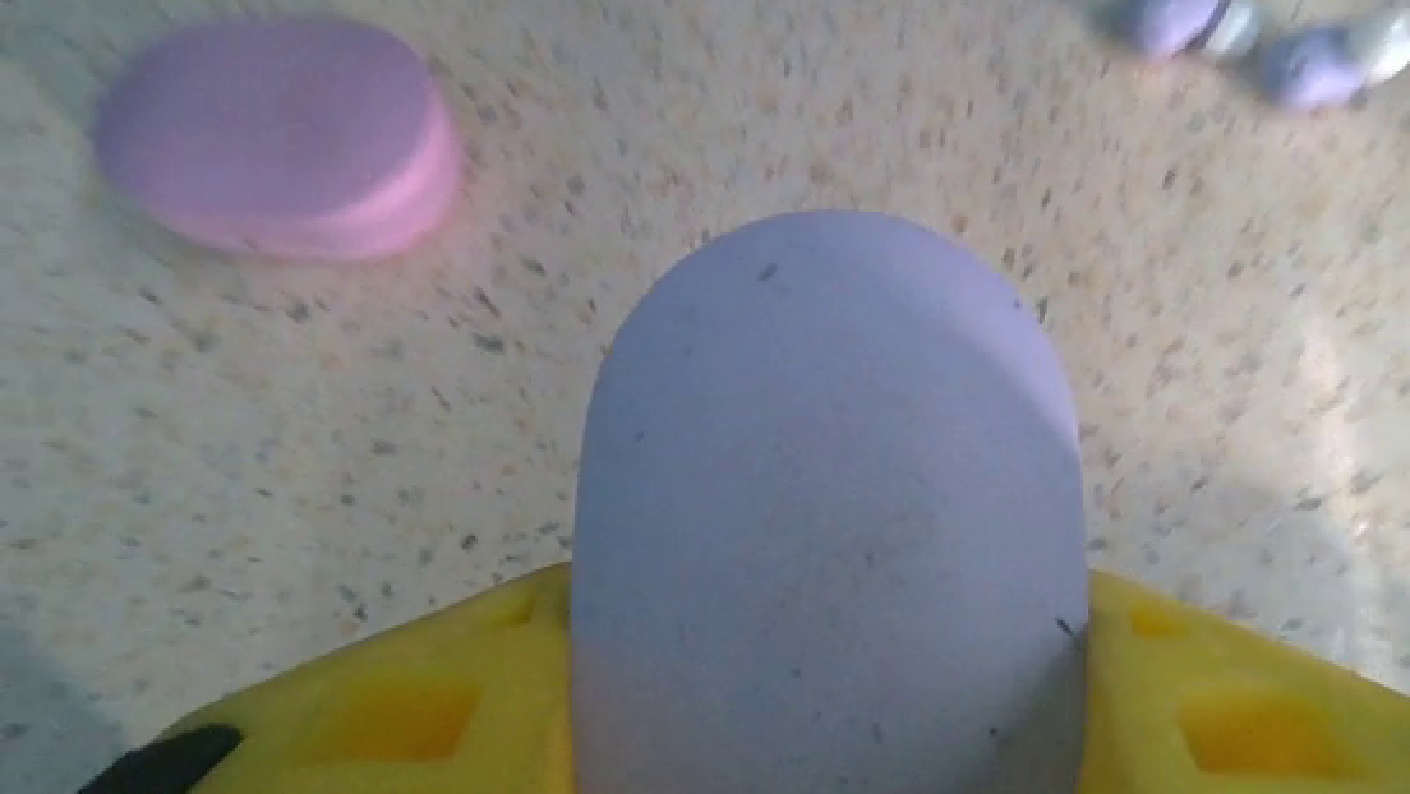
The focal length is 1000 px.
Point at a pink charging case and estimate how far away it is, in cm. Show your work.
Position in the image: (292, 139)
Edge pixels: (95, 137), (455, 137)
Apparent span = 455 - 95 = 360 px
True span ~ 5.9 cm
Depth = focal length * true span / apparent span = 1000 * 5.9 / 360 = 16.4 cm
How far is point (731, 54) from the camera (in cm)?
20.2
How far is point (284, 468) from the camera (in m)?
0.17
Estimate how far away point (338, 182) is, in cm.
16.4
